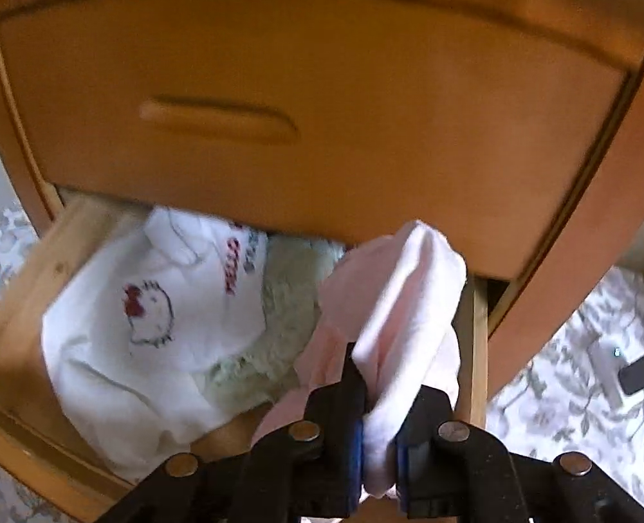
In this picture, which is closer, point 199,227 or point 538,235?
point 538,235

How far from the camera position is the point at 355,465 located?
7.2 centimetres

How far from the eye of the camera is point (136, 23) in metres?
0.16

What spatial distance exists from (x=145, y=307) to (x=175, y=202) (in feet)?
0.24

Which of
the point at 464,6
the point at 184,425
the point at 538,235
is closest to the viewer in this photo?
the point at 464,6

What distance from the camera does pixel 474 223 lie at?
0.21 meters

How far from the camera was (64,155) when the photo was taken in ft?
0.82

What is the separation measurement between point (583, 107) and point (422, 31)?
8.0 centimetres

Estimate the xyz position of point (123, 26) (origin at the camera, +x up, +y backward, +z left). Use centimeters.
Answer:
(12.2, -16.4, 11.0)

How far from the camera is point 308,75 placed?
0.17m

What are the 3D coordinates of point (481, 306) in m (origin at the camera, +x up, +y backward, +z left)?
(-0.033, -0.264, -0.113)

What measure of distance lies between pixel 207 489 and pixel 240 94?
17.5 centimetres

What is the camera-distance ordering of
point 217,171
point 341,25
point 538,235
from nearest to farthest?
point 341,25 < point 538,235 < point 217,171

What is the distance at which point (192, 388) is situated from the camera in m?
0.26

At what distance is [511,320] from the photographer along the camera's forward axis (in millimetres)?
249

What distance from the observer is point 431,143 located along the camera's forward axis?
0.18 m

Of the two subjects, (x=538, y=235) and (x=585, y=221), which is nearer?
(x=585, y=221)

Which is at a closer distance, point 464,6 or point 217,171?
point 464,6

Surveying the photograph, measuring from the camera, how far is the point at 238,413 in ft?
0.87

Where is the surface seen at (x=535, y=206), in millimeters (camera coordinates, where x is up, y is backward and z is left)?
(29, -186, -112)

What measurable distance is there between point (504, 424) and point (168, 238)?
433 millimetres

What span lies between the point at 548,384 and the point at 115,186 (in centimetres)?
55.2

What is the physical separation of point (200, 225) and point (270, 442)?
8.95 inches
